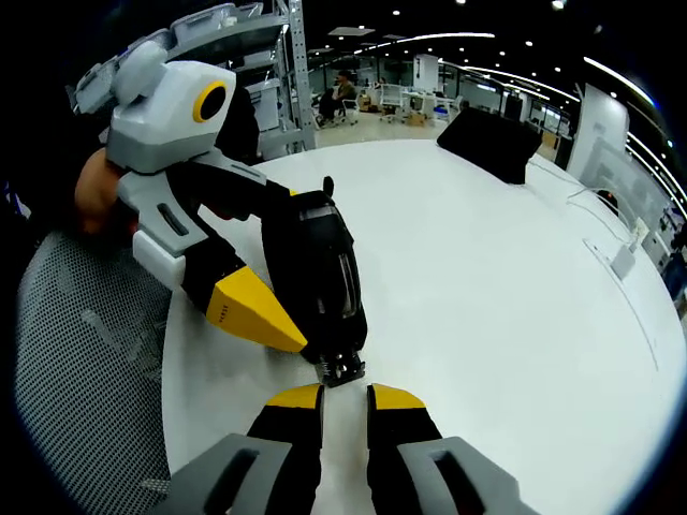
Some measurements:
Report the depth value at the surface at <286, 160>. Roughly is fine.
Approximately 43 centimetres
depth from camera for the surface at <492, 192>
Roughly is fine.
Approximately 27 centimetres
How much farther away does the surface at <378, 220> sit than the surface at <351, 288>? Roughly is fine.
Approximately 13 centimetres
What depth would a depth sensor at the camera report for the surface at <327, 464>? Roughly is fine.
Approximately 10 centimetres
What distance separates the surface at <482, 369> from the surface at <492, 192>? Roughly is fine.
Approximately 27 centimetres
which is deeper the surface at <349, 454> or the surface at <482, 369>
The surface at <482, 369>
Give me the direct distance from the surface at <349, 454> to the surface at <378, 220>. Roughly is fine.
Approximately 22 centimetres
